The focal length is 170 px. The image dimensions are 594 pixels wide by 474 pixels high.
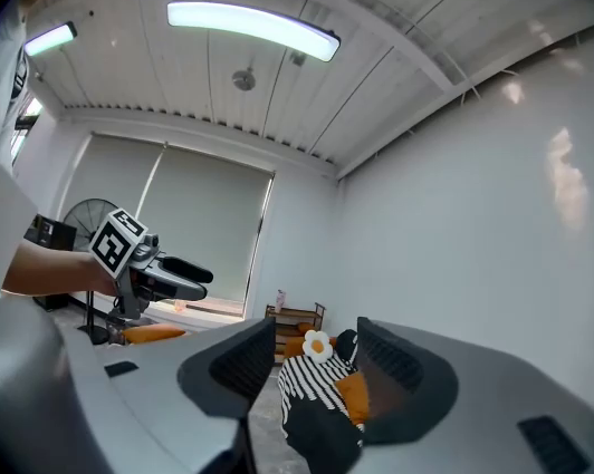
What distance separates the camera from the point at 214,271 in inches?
83.03

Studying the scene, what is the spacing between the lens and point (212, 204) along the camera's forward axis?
2.191 metres

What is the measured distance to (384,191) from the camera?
1631 millimetres

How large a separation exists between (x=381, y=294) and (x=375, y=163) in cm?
156.8

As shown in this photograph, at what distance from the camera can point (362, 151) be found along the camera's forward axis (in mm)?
1947

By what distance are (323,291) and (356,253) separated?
2.566 ft

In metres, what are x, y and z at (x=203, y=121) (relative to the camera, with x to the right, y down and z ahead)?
(-1.347, -1.608, 1.986)

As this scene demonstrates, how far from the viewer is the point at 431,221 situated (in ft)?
3.417

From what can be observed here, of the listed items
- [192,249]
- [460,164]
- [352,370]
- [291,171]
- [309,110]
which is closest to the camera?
[460,164]

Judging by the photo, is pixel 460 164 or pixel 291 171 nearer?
pixel 460 164

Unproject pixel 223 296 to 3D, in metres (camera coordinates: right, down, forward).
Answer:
(-0.968, 0.768, 2.101)

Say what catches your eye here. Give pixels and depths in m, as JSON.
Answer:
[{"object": "white daisy pillow", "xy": [316, 341], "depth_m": 1.452}]

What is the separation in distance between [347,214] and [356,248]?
0.575 metres

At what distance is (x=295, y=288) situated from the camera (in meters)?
2.193

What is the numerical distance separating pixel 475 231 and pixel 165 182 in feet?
10.770

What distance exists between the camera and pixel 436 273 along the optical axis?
3.022 ft

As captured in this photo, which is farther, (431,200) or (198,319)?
(198,319)

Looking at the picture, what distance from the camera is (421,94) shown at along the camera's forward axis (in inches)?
39.21
